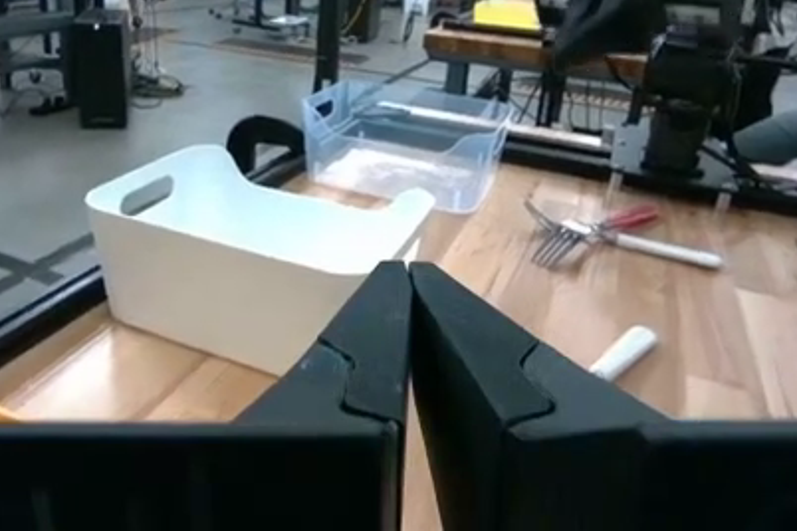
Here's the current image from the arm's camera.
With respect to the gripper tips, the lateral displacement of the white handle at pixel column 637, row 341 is 17.5 centimeters right.
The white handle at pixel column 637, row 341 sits 41.8 centimeters from the camera.
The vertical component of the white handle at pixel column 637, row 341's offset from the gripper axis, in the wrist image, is 18.7 centimeters down.
